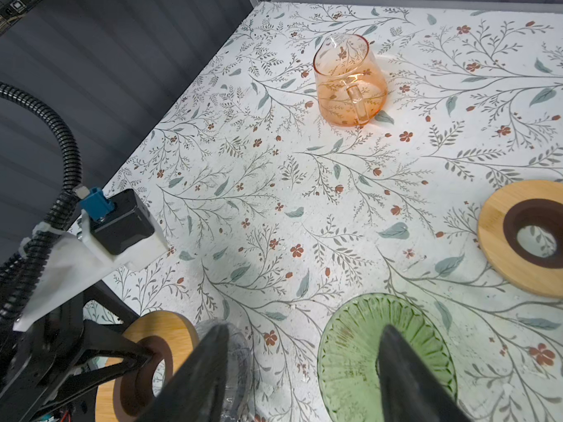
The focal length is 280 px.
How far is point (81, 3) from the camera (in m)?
0.494
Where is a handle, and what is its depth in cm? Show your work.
Position in the image: (354, 93)
Edge pixels: (352, 85), (366, 122)
Span in pixels = √((366 − 352)² + (122 − 85)²) = 40 px
Physical span ≈ 5.0 cm
Depth = focal length × physical span / span in pixels = 280 × 5.0 / 40 = 35.0 cm
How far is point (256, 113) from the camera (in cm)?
50.6
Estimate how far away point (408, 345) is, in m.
0.082
